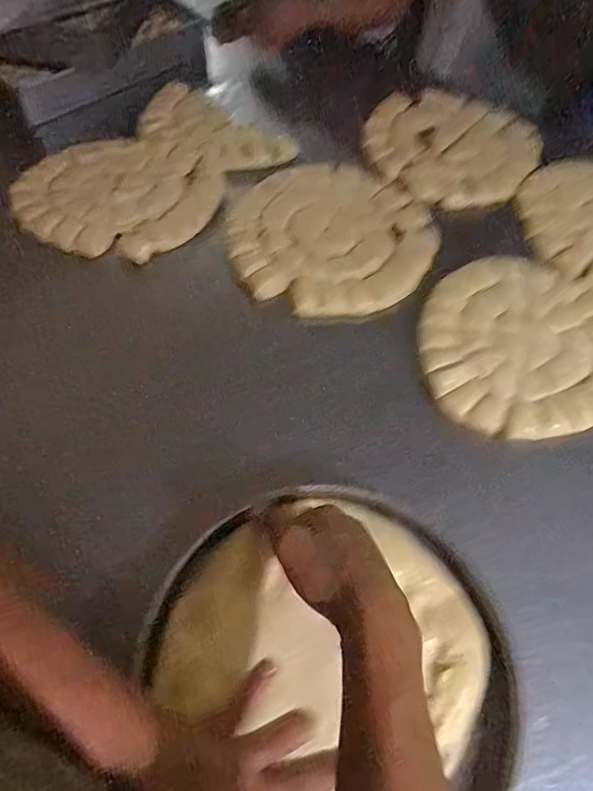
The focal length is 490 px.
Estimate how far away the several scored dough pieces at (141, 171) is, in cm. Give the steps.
Edges: (11, 212), (296, 150)
Real span ≈ 44.2 cm
Span in the image = √((296 − 11)² + (212 − 150)²) = 292 px
Depth = focal length × real span ÷ span in the image = 490 × 44.2 ÷ 292 = 74.2 cm
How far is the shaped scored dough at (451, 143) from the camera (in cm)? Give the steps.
Edges: (366, 121), (525, 179)
Real span ≈ 28.9 cm
Span in the image = √((525 − 366)² + (179 − 121)²) = 169 px
Depth = focal length × real span ÷ span in the image = 490 × 28.9 ÷ 169 = 83.8 cm
